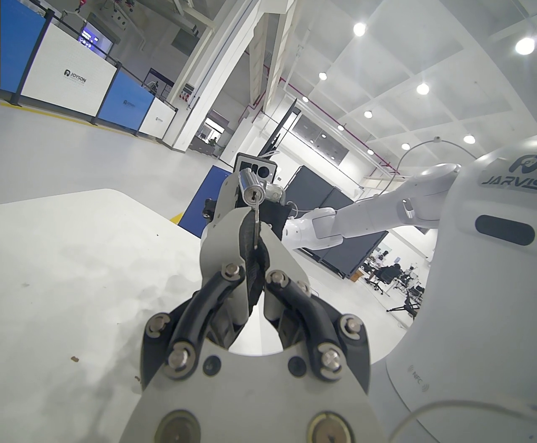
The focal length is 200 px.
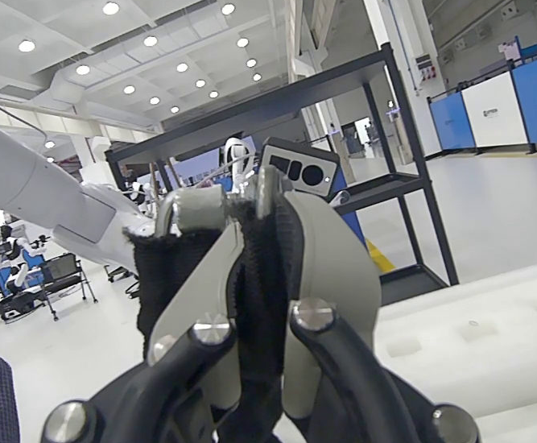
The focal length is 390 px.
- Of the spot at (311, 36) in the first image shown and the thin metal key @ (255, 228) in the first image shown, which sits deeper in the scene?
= spot at (311, 36) in the first image shown
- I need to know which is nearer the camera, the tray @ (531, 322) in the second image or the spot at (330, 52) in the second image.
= tray @ (531, 322) in the second image
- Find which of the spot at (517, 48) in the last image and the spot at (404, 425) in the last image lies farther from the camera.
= spot at (517, 48) in the last image
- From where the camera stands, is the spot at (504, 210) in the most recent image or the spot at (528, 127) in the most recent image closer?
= spot at (504, 210) in the most recent image
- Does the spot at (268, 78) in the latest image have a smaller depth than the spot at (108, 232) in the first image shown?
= No.
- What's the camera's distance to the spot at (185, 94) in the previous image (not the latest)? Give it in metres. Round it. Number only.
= 5.2
